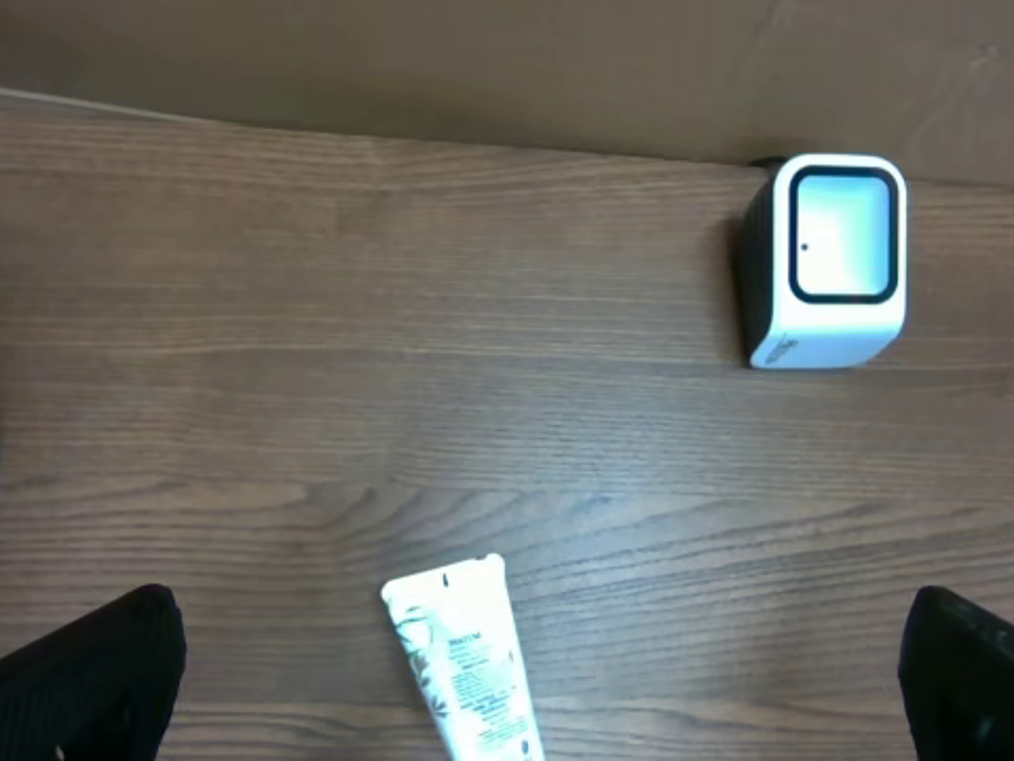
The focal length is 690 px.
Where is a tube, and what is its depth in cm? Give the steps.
Pixel: (451, 611)
Opposite edges: (415, 678), (521, 656)
Size in pixels = sqrt((521 - 415)**2 + (678 - 656)**2) = 108 px
True size ~ 6.0 cm
Distance from the camera = focal length * true size / size in pixels = 690 * 6.0 / 108 = 38.3 cm
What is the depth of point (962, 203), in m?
0.54
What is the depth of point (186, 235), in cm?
45.9
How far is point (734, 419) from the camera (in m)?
0.46
